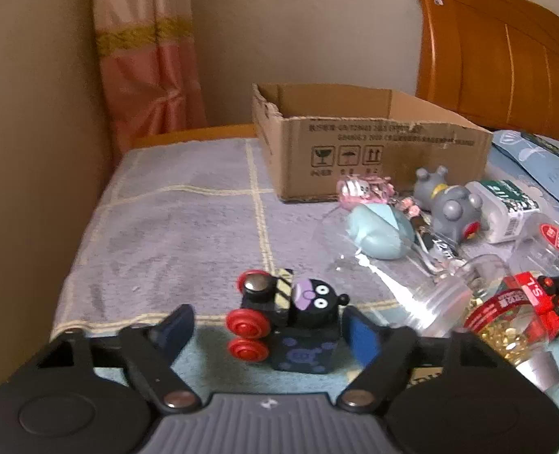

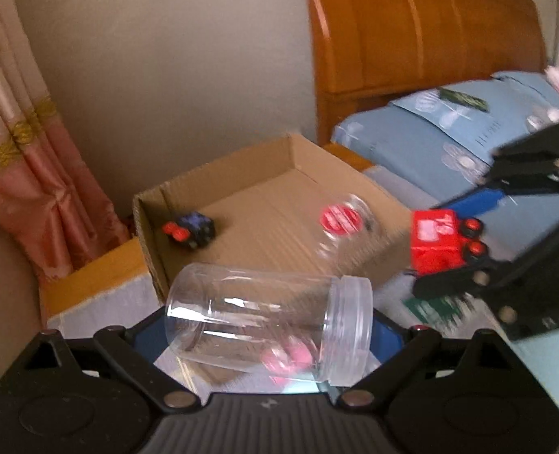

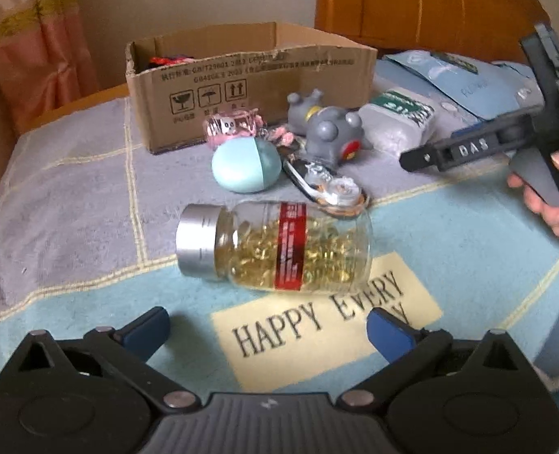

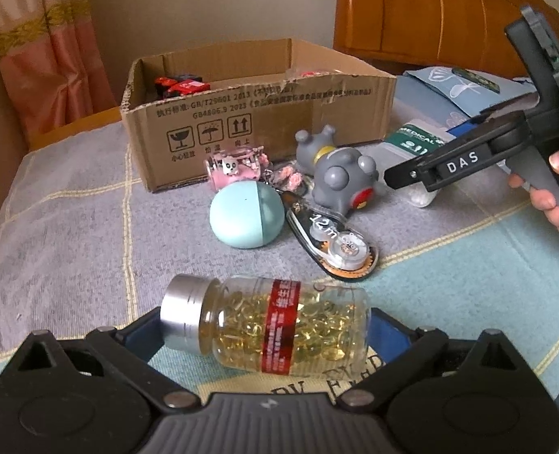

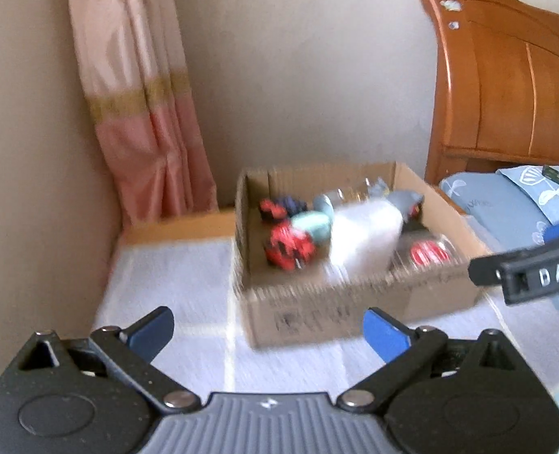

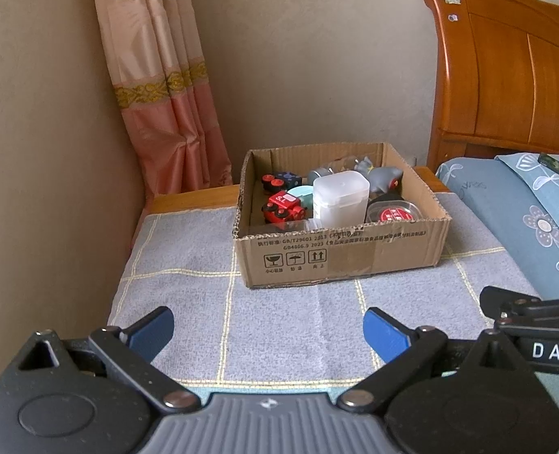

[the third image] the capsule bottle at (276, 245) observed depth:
13.8 cm.
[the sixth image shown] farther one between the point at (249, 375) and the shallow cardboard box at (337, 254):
The shallow cardboard box at (337, 254).
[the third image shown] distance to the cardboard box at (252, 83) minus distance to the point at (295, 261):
10.9 cm.
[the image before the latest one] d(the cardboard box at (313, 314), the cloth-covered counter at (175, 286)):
18.0 cm.
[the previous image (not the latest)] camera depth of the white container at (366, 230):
26.6 cm.
